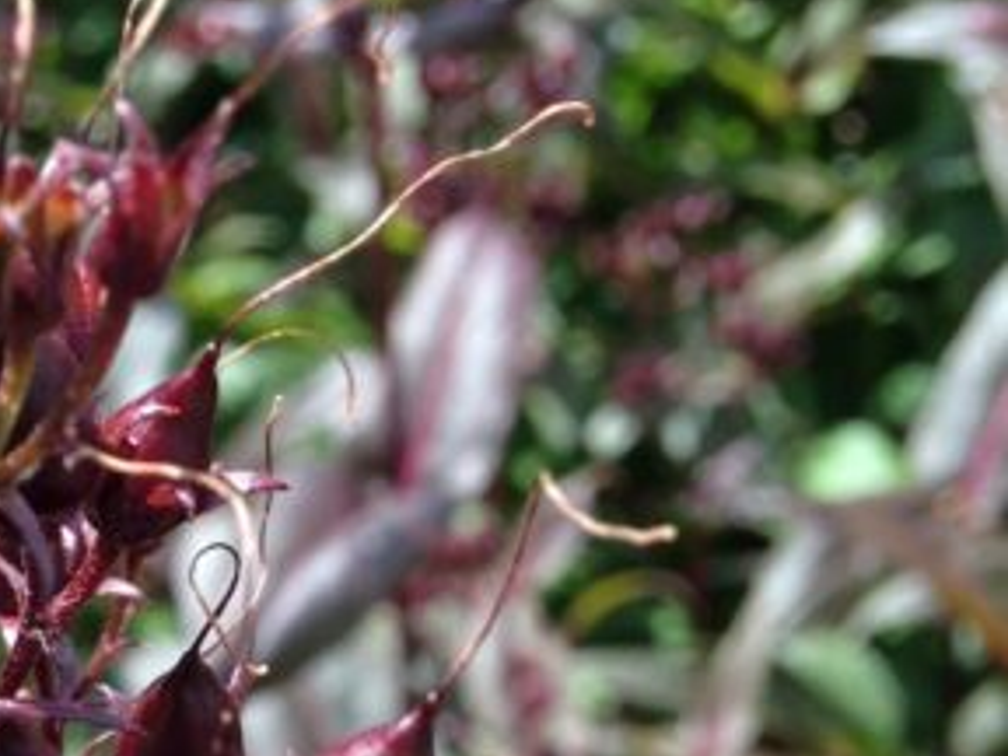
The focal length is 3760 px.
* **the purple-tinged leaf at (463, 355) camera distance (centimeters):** 34.1
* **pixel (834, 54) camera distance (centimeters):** 42.8
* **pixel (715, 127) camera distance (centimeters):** 46.5
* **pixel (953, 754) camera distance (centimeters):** 38.3
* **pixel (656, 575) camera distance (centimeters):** 41.0
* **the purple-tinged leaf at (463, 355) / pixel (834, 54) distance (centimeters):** 11.1
